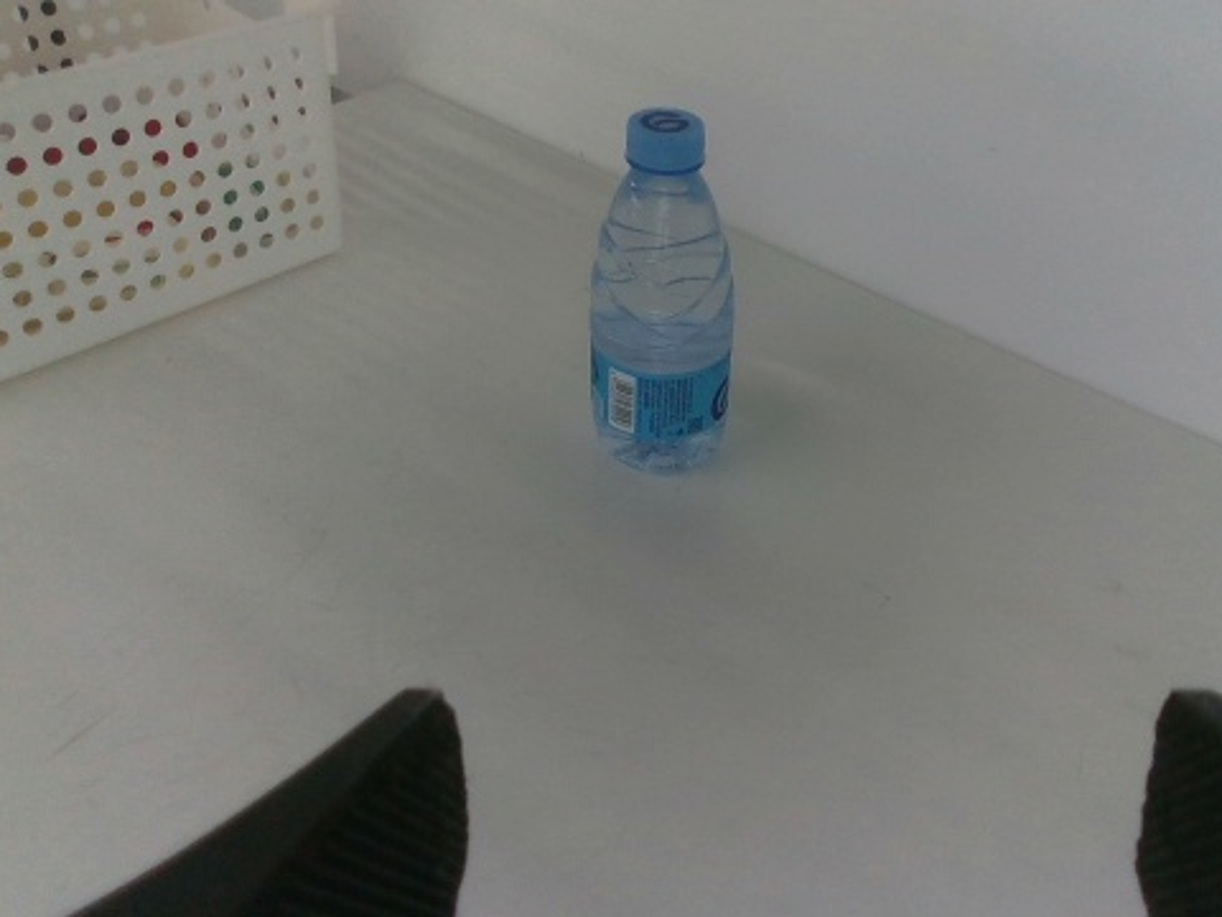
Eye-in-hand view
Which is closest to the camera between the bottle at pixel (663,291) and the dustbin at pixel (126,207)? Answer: The bottle.
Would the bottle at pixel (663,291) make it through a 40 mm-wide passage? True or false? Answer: False.
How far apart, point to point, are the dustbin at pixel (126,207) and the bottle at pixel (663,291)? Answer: 27.6 cm.
